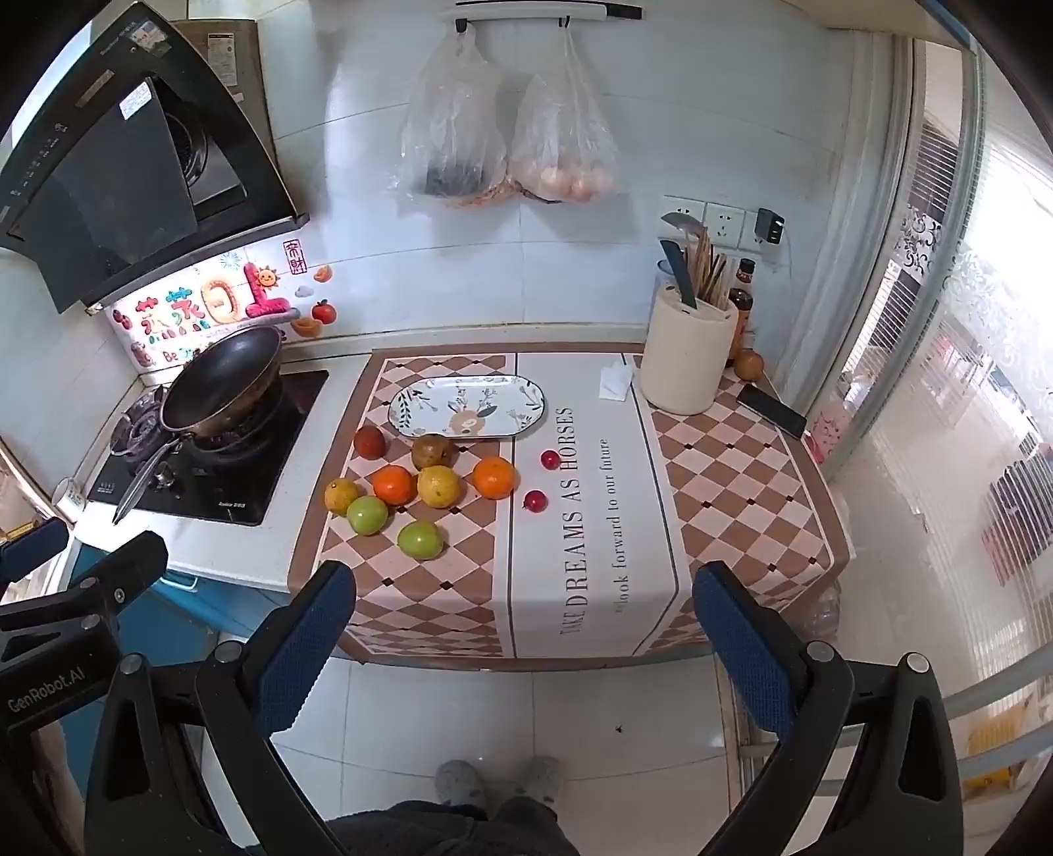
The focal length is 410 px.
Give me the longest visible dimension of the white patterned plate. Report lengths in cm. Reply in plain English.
In real life, the white patterned plate is about 28.2 cm long.
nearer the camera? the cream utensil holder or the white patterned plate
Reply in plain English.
The nearer to the camera, of the cream utensil holder and the white patterned plate, is the cream utensil holder.
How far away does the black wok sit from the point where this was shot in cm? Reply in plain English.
The z-distance from the camera to the black wok is 69.7 cm.
